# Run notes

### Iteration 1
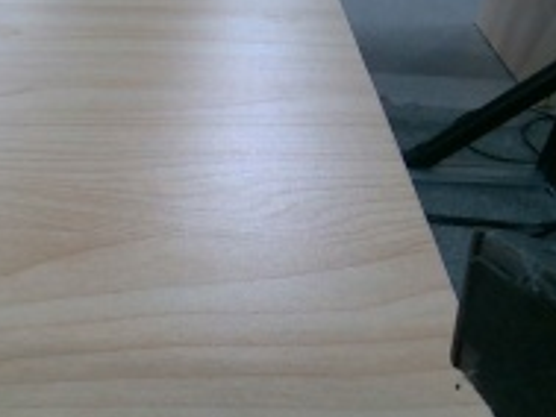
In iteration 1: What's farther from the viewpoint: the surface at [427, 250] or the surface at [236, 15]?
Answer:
The surface at [236, 15] is farther.

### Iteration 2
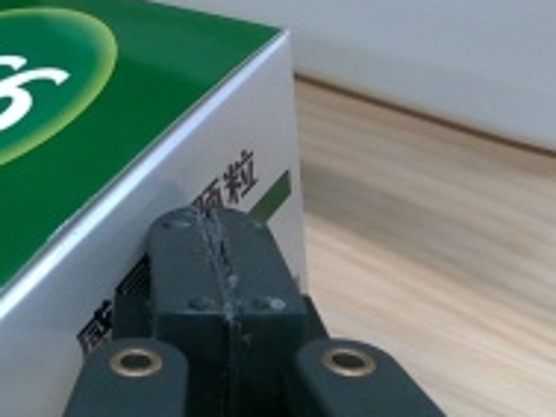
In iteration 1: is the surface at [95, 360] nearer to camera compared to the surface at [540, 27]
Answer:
Yep
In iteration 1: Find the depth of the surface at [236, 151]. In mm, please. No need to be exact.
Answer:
The camera is 241mm from the surface at [236, 151].
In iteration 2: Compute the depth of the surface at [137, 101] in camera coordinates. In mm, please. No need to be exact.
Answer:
The camera is 110mm from the surface at [137, 101].
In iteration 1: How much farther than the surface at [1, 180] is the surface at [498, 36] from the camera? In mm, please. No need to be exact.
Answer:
By about 1804mm.
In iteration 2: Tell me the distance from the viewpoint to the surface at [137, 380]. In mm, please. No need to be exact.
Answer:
65mm or so.
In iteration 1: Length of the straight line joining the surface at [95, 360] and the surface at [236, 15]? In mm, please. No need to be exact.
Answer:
Close to 239mm.
